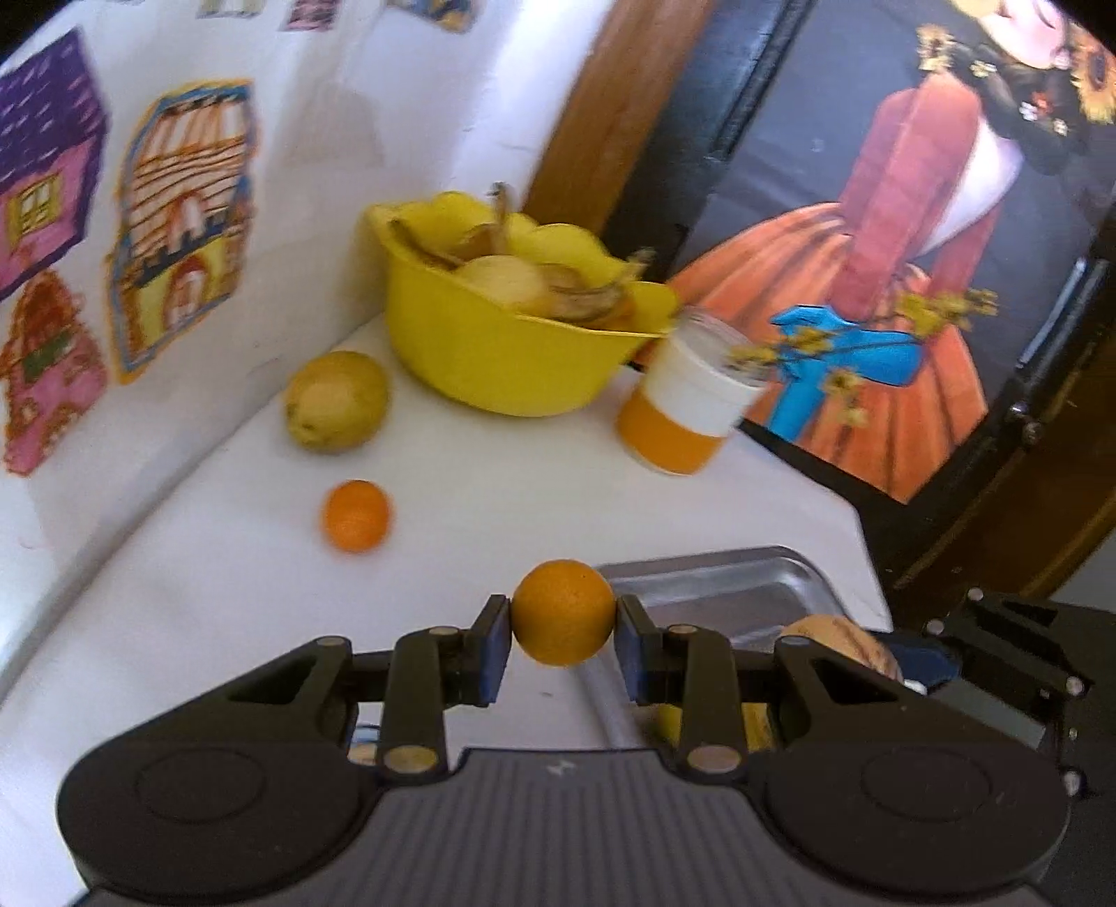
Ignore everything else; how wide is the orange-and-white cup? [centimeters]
~7.5 centimeters

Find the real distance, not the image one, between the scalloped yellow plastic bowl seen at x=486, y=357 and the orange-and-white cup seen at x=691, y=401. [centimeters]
~13.8 centimeters

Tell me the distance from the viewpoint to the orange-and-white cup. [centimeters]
~33.1 centimeters

